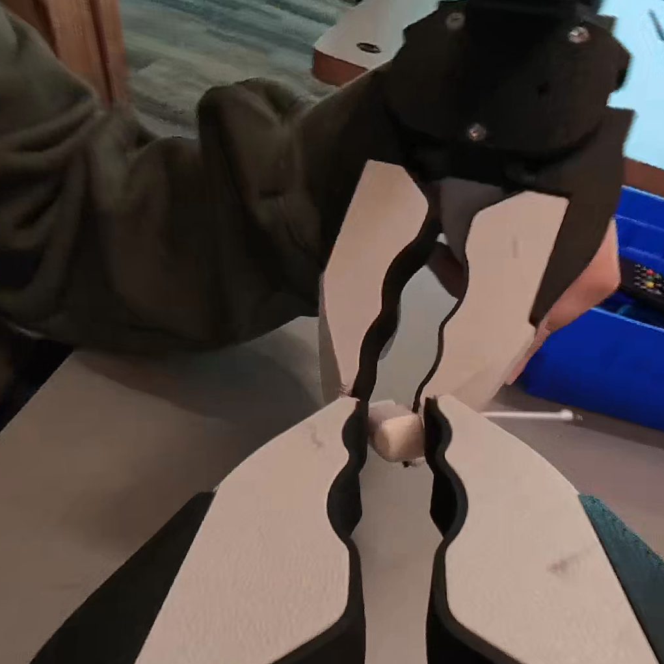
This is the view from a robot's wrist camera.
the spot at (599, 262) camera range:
18.3 cm
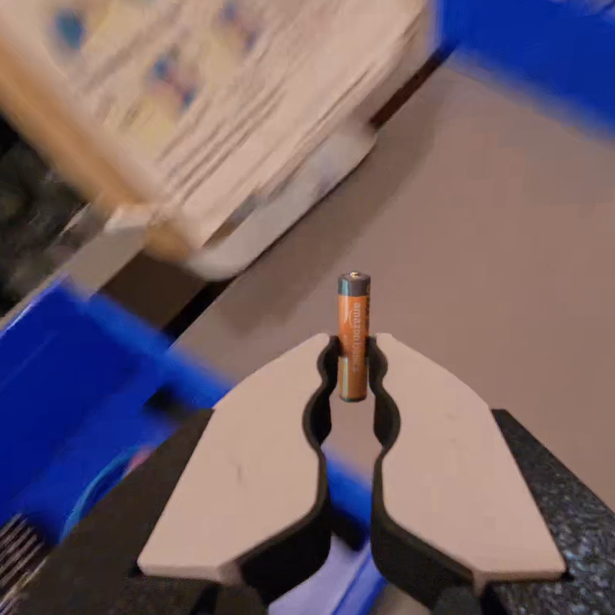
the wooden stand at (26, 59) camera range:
25.8 cm
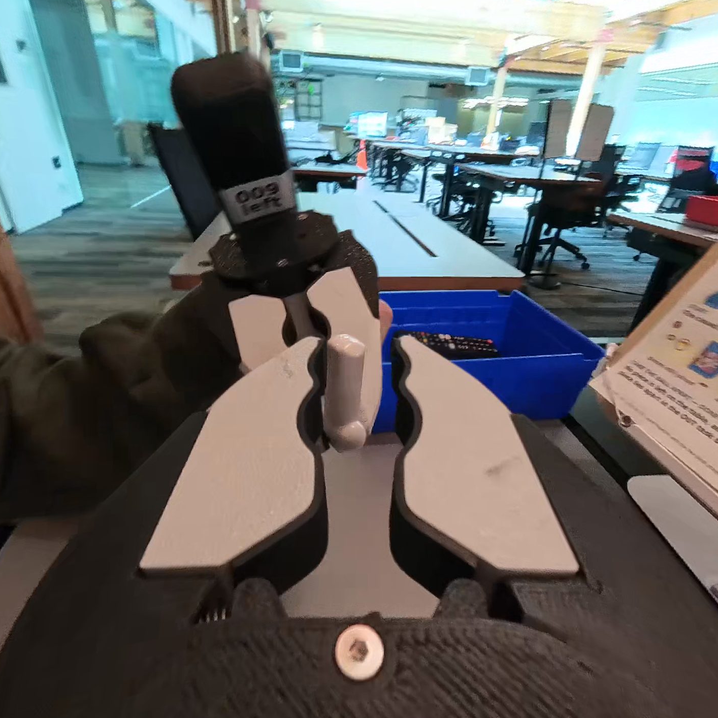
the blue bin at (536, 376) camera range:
47.4 cm
